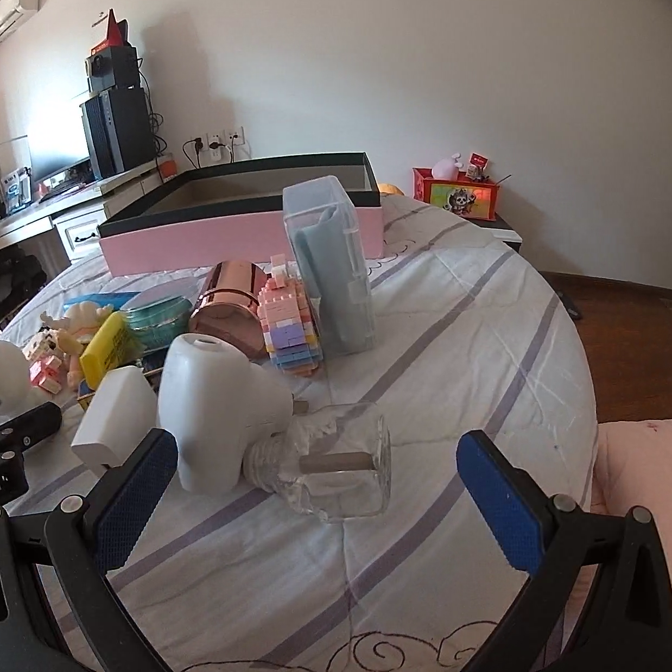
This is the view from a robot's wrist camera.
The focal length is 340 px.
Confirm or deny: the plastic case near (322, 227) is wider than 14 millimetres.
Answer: yes
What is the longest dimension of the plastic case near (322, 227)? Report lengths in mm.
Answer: 98 millimetres
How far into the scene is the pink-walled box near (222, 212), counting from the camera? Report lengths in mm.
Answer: 264 millimetres
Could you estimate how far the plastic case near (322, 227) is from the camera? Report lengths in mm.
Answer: 154 millimetres
